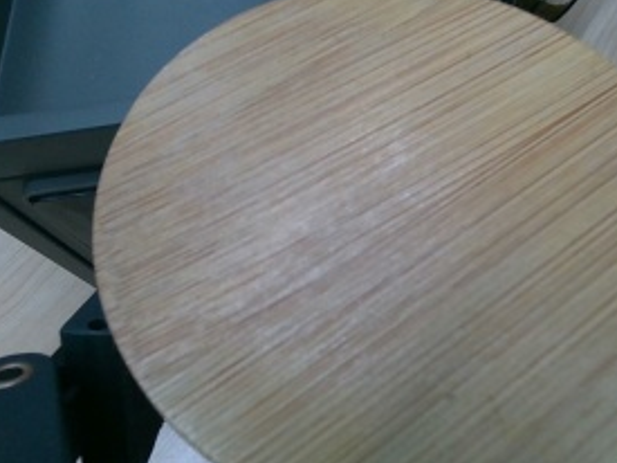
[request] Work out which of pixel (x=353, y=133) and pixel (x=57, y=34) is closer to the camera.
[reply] pixel (x=353, y=133)
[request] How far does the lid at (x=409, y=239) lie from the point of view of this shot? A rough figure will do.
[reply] 58 millimeters
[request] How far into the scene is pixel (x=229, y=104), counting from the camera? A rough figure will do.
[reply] 67 millimeters
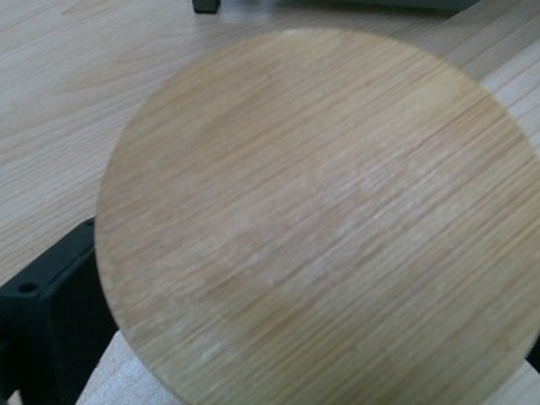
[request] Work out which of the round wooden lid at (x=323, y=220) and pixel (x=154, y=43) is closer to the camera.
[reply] the round wooden lid at (x=323, y=220)
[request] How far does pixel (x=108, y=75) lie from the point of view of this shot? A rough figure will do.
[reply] 168 millimeters
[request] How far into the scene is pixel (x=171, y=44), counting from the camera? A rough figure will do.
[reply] 174 millimeters
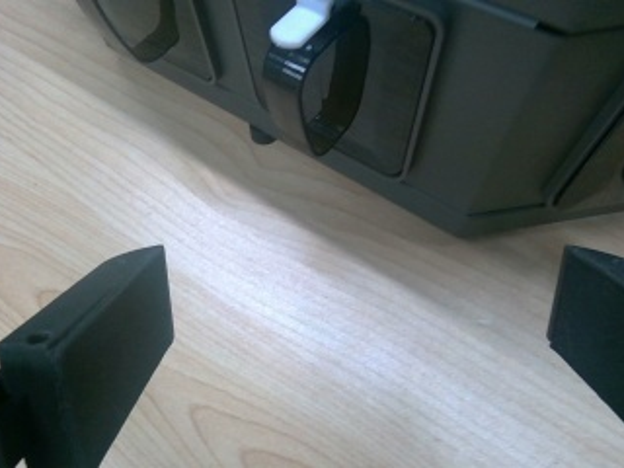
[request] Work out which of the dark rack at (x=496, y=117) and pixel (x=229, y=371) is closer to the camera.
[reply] the dark rack at (x=496, y=117)
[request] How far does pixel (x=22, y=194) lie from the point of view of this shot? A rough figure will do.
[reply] 231 millimeters
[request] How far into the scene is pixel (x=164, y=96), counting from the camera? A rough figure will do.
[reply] 257 millimeters
